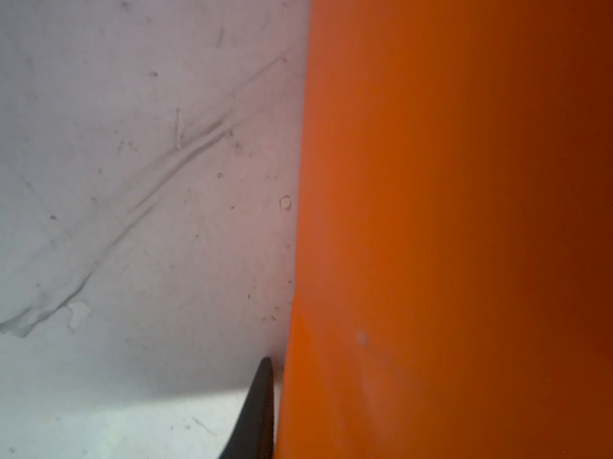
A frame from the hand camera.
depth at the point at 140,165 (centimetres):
7
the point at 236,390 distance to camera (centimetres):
10
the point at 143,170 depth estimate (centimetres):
7
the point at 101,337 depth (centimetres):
8
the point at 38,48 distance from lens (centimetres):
6
